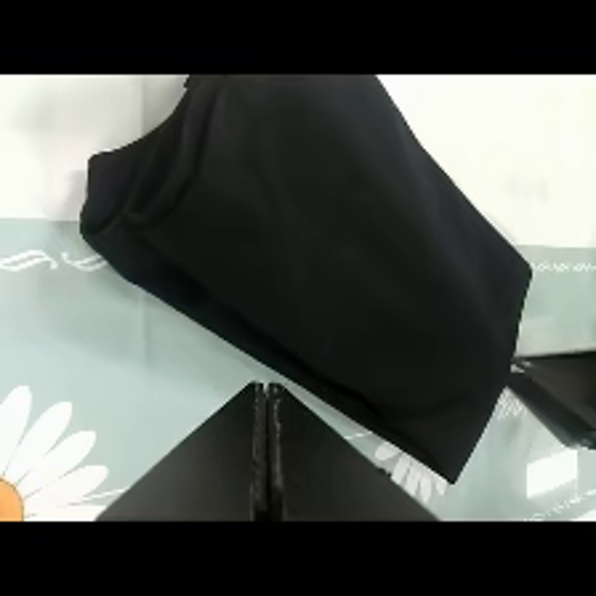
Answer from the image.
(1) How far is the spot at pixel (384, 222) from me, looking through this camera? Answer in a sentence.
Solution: The estimated depth of the spot at pixel (384, 222) from the camera is 16.3 inches.
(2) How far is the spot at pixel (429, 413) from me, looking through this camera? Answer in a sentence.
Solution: The estimated depth of the spot at pixel (429, 413) from the camera is 17.8 inches.
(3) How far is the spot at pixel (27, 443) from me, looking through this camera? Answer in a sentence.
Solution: The estimated depth of the spot at pixel (27, 443) from the camera is 11.5 inches.
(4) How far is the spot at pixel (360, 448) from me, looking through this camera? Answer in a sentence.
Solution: The estimated depth of the spot at pixel (360, 448) from the camera is 16.9 inches.
